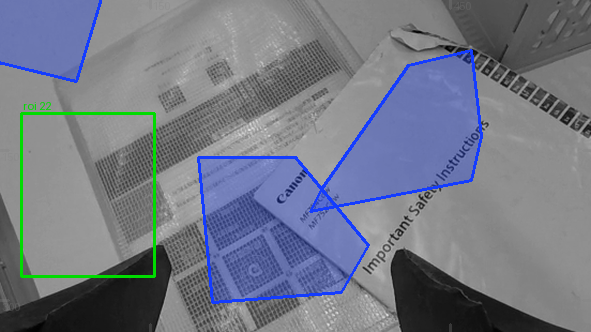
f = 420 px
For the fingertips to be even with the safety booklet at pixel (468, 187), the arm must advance 10.9 centimetres.
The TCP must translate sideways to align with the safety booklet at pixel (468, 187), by 12.0 centimetres to the right.
